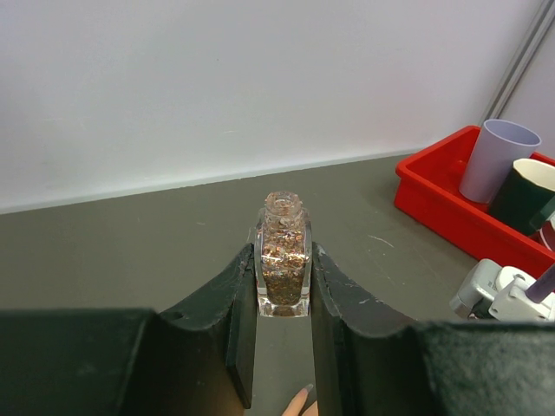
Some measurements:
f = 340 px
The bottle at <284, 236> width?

2.1 cm

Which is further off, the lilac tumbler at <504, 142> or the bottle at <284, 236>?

the lilac tumbler

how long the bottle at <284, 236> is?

4.7 cm

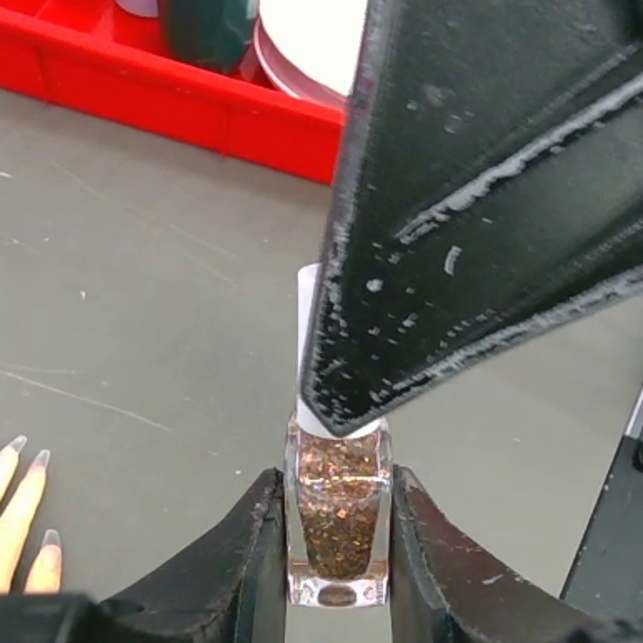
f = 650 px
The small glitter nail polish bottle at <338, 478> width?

1.9 cm

